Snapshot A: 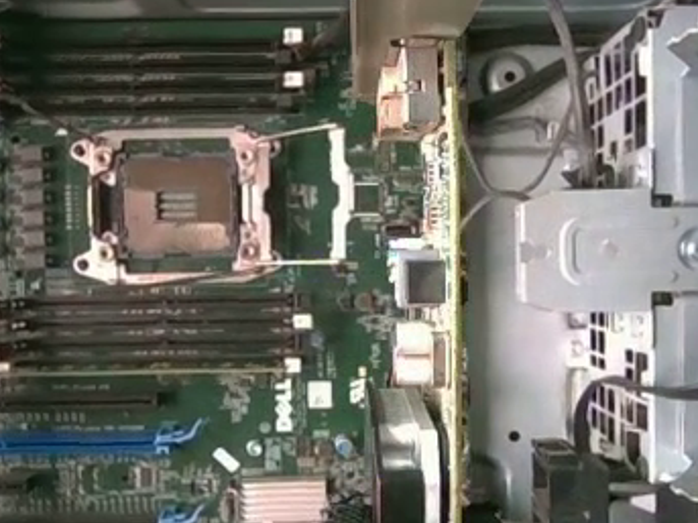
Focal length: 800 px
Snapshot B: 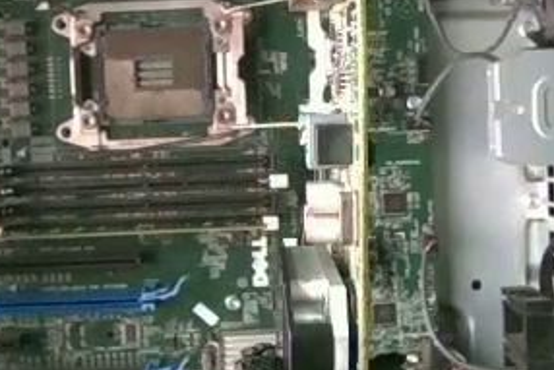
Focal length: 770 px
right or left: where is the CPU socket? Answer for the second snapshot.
left
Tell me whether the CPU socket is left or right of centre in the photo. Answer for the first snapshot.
left
